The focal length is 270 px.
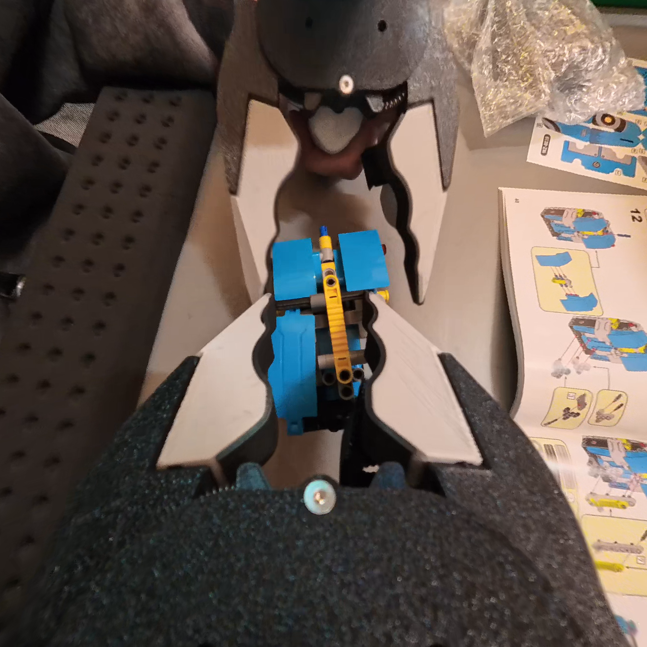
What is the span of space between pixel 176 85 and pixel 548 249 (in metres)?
0.33

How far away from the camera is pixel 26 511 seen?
0.530ft

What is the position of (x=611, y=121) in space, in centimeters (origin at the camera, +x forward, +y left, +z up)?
(22.9, -24.3, 17.1)

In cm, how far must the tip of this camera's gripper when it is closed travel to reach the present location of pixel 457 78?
25.4

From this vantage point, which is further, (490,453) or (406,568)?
(490,453)

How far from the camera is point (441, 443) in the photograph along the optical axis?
65 mm

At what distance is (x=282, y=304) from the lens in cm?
14.5

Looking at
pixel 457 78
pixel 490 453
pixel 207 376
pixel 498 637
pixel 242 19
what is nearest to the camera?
pixel 498 637

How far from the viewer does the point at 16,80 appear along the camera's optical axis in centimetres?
20.8

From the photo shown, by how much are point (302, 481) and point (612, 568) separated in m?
0.19

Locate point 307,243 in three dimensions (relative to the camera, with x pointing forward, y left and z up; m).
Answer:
(0.162, 0.009, 0.048)

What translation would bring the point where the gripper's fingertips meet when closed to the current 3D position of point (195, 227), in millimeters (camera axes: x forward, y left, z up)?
(69, 103, 63)

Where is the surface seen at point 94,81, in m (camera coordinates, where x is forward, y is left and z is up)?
(0.230, 0.194, 0.205)

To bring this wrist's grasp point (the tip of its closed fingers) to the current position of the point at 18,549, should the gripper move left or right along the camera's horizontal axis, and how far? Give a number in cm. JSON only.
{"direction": "left", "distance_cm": 17.6}

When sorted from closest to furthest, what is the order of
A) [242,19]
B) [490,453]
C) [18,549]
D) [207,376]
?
[490,453] → [207,376] → [242,19] → [18,549]

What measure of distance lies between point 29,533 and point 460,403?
0.813 ft

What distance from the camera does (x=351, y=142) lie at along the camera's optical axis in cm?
16.2

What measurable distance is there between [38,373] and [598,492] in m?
0.36

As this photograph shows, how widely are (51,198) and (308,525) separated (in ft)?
0.98

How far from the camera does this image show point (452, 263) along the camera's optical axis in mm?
209

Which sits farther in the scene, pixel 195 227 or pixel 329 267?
pixel 195 227

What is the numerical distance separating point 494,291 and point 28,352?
0.33 meters

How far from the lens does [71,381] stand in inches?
6.98

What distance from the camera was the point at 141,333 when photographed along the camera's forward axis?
7.61 inches

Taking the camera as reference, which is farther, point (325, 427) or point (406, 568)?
point (325, 427)

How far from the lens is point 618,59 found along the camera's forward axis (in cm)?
20.5

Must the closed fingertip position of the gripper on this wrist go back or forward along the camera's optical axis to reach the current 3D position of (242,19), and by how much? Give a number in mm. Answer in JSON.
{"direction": "back", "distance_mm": 42}
